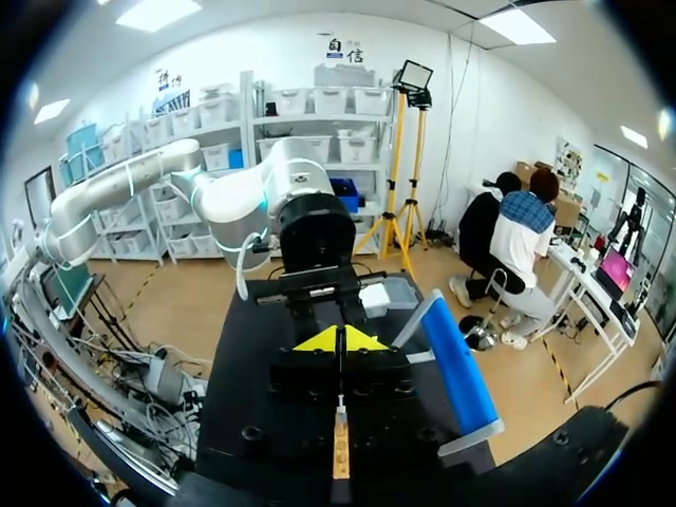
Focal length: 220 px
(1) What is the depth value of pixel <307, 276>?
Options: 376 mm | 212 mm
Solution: 212 mm
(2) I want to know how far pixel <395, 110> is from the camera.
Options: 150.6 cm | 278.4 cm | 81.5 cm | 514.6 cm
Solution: 150.6 cm
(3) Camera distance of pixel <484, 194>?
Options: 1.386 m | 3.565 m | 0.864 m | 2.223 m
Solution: 1.386 m
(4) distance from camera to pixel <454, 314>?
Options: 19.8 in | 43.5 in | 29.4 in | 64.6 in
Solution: 64.6 in
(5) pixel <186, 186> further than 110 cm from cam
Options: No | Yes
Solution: No
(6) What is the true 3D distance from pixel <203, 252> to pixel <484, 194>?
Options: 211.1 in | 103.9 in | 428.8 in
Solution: 103.9 in
